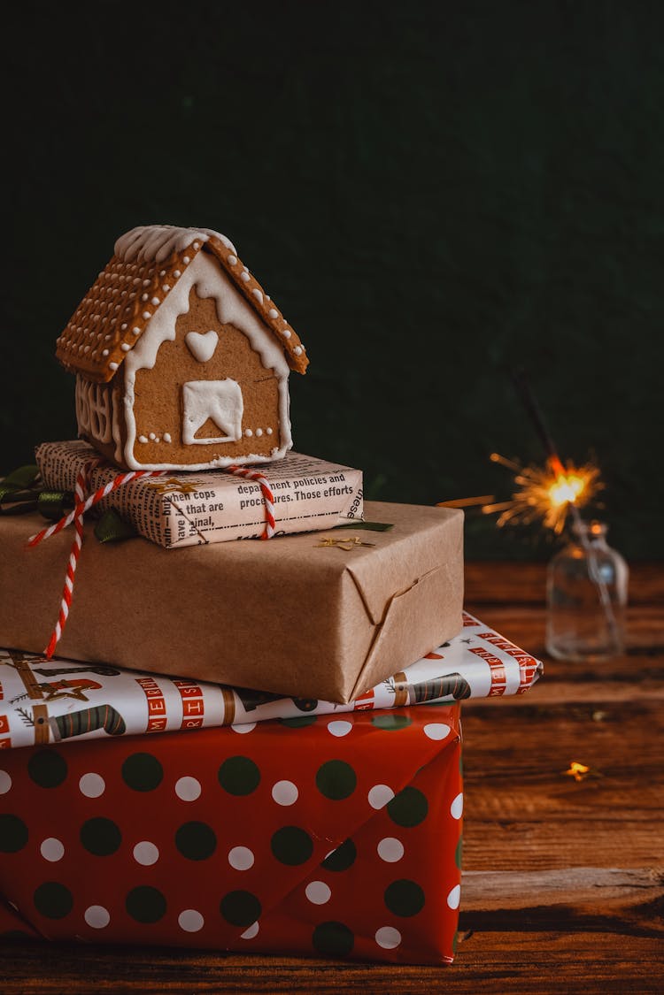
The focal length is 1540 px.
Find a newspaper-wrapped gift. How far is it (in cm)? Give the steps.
Pixel: (214, 495)
Opposite edges: (44, 480), (360, 508)
Apparent span = √((360 − 44)² + (508 − 480)²) = 317 px
Physical span ≈ 11.5 cm
Depth = focal length × physical span ÷ apparent span = 1540 × 11.5 ÷ 317 = 55.9 cm
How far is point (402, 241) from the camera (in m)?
1.21
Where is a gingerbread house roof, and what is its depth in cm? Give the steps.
Pixel: (150, 291)
Opposite edges: (57, 339), (253, 277)
Apparent span = √((253 − 57)² + (339 − 277)²) = 206 px
Physical span ≈ 7.6 cm
Depth = focal length × physical span ÷ apparent span = 1540 × 7.6 ÷ 206 = 56.8 cm
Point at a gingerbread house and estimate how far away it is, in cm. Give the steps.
Pixel: (181, 356)
Opposite edges: (127, 233), (229, 463)
Apparent span = √((229 − 127)² + (463 − 233)²) = 252 px
Physical span ≈ 9.4 cm
Depth = focal length × physical span ÷ apparent span = 1540 × 9.4 ÷ 252 = 57.4 cm
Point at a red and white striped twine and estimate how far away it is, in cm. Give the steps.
Pixel: (96, 500)
Opposite edges: (30, 546), (253, 470)
Apparent span = √((253 − 30)² + (546 − 470)²) = 236 px
Physical span ≈ 8.6 cm
Depth = focal length × physical span ÷ apparent span = 1540 × 8.6 ÷ 236 = 56.1 cm
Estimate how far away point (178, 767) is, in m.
0.54
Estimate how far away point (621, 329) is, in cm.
123.7
